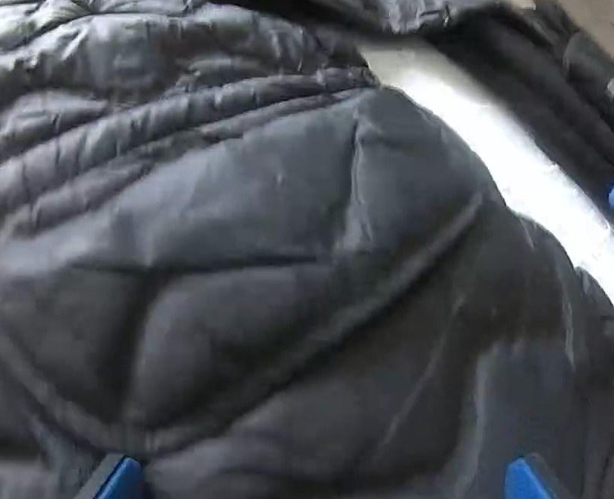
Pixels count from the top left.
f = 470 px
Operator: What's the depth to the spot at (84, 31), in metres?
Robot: 0.185 m from the camera.
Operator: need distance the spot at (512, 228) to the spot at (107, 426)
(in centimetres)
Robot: ~18.7 cm
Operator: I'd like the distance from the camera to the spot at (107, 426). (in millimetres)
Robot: Approximately 104 mm.
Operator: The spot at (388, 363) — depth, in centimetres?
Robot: Close to 13.6 cm.
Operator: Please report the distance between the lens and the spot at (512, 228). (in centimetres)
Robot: That's 20.6 cm.
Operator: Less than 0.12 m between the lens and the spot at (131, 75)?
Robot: no
